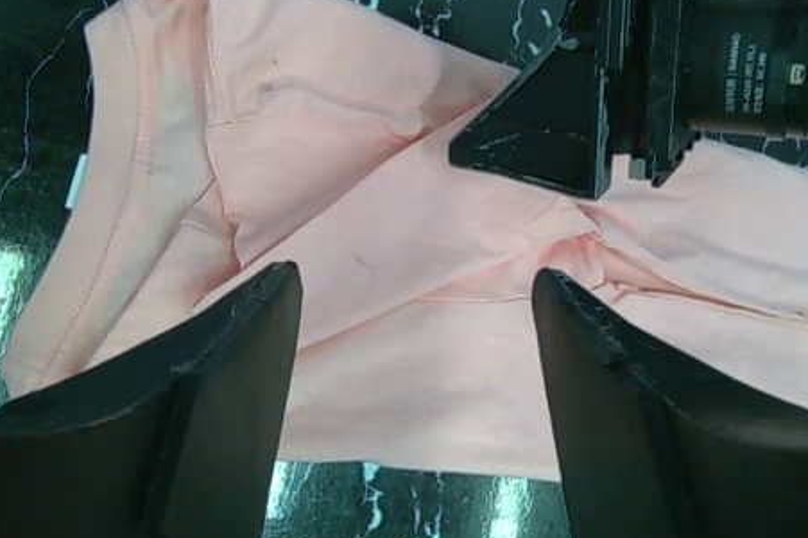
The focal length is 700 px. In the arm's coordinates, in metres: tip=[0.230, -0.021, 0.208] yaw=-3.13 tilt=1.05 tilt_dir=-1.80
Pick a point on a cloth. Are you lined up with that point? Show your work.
Cloth: at (276, 122)
Spot straight below the gripper: (257, 287)
Gap right in the picture ≈ 0.003 m
Gap up in the picture ≈ 0.077 m
Picture right, in the arm's axes = (cos(yaw), sin(yaw)) = (cos(-3.13), sin(-3.13)) = (-1.000, -0.012)
Picture up, in the arm's axes = (-sin(yaw), cos(yaw)) = (0.012, -1.000)
Move = gap right × picture right + gap up × picture up = 0.003 × (-1.000, -0.012) + 0.077 × (0.012, -1.000) = (-0.002, -0.077) m
Target = tip + move = (0.230, -0.021) + (-0.002, -0.077) = (0.228, -0.098) m
Length of the move = √((-0.002)² + (-0.077)²) = 0.077 m
Lined up (within 0.02 m)? 0.077 ≥ 0.02, so no
